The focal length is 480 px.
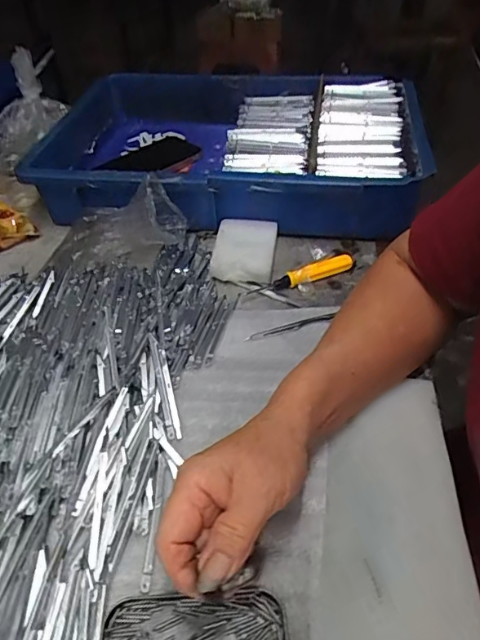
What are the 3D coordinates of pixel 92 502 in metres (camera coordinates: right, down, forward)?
(-0.095, 0.118, 0.313)

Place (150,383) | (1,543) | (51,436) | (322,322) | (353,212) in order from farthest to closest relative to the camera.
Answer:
(353,212), (322,322), (150,383), (51,436), (1,543)

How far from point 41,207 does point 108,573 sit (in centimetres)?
44.0

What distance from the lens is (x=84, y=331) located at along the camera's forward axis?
399mm

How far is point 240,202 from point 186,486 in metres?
0.304

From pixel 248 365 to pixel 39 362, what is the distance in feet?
0.529

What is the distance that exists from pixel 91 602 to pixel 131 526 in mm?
46

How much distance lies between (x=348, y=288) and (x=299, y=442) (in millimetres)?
214

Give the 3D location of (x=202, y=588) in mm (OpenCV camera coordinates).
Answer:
(-18, 130, 234)

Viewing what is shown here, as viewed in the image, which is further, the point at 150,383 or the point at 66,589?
the point at 150,383

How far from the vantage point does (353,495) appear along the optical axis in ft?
1.019

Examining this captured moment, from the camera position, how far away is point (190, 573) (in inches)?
9.38

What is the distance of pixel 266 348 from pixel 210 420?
85 millimetres

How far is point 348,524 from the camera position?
0.976 ft

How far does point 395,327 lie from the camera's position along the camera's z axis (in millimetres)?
344

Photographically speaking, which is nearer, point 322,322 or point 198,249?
point 322,322

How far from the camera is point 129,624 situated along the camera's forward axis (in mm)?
273

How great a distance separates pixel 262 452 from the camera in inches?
10.44

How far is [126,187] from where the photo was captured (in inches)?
18.57

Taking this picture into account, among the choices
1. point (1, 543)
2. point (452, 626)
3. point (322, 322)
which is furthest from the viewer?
point (322, 322)

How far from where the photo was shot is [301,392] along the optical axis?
0.994ft

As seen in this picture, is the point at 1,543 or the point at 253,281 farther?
the point at 253,281

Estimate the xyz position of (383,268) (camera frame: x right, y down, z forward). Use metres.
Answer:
(0.110, -0.040, 0.372)
